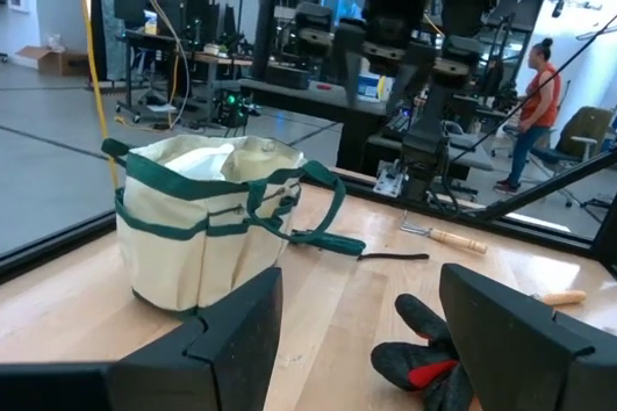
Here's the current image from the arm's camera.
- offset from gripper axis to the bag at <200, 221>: Left by 4.4 inches, then down by 2.2 inches
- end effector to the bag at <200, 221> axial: 7.5 inches
